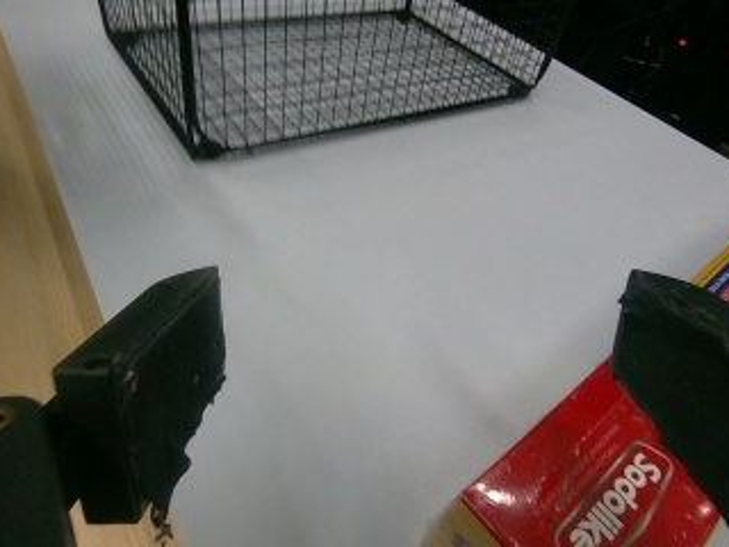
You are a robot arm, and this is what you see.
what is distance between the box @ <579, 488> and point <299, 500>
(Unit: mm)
Approx. 96 mm
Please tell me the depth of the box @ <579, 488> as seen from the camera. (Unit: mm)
Approx. 144 mm
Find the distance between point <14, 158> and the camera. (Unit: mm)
Approx. 291 mm
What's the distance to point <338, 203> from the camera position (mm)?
Approx. 304 mm
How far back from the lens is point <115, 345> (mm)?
Approx. 59 mm
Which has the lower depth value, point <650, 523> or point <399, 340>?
Point <650, 523>
